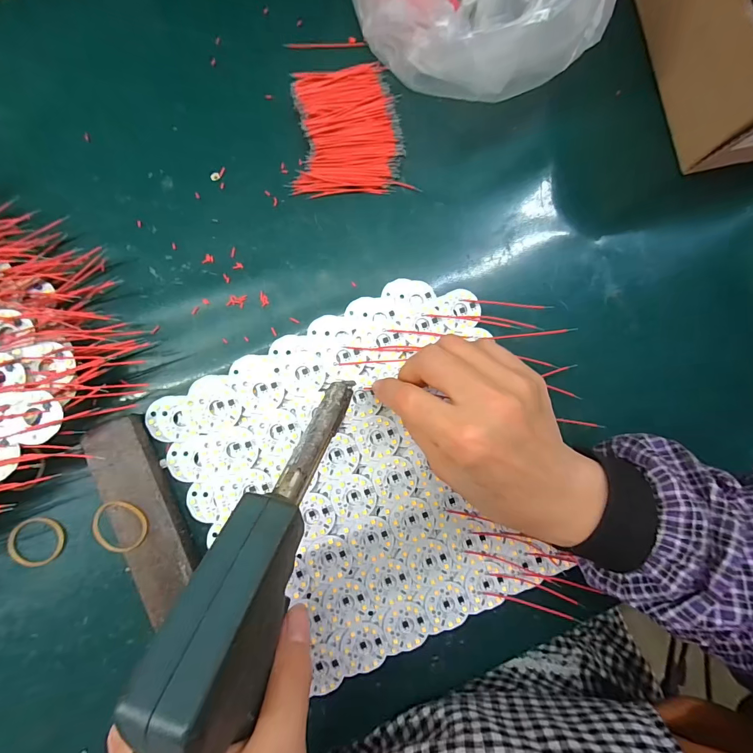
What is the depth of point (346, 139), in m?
0.277
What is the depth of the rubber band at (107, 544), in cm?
24.3
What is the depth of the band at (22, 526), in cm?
25.0
